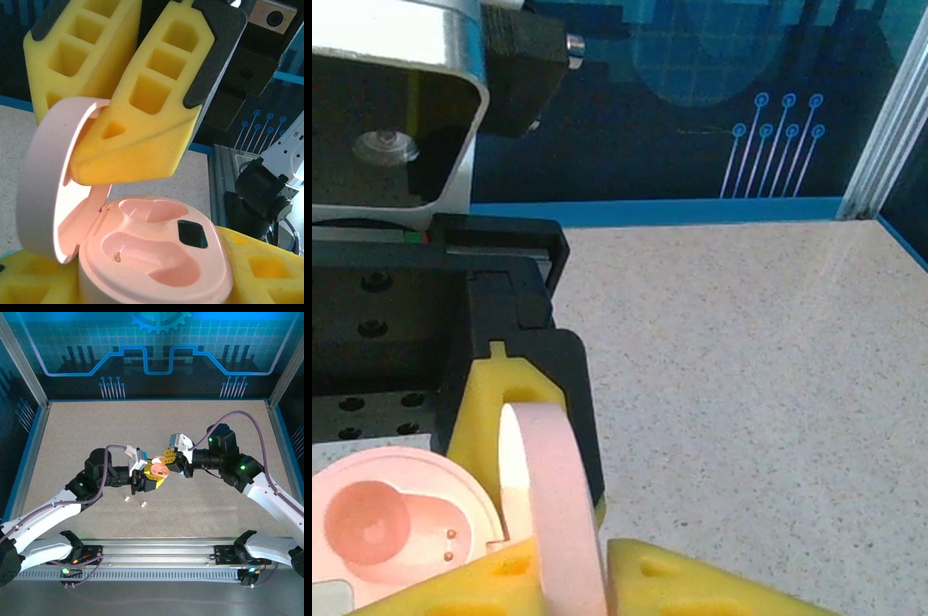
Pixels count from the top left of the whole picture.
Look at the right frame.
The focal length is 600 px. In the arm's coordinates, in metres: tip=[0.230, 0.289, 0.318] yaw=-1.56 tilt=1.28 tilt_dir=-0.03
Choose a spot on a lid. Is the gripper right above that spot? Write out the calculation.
Lid: at (552, 509)
Spot straight below the gripper: (585, 568)
Gap right in the image ≈ -0.006 m
Gap up in the image ≈ -0.003 m
Image right, in the arm's axes = (cos(yaw), sin(yaw)) = (cos(-1.56), sin(-1.56)) = (0.011, -1.000)
Image up, in the arm's axes = (-sin(yaw), cos(yaw)) = (1.000, 0.011)
Move = gap right × image right + gap up × image up = -0.006 × (0.011, -1.000) + (-0.003) × (1.000, 0.011) = (-0.003, 0.006) m
Target = tip + move = (0.230, 0.289) + (-0.003, 0.006) = (0.227, 0.295) m
Length of the move = √((-0.003)² + 0.006²) = 0.007 m
Lined up (within 0.02 m)? 0.007 < 0.02, so yes
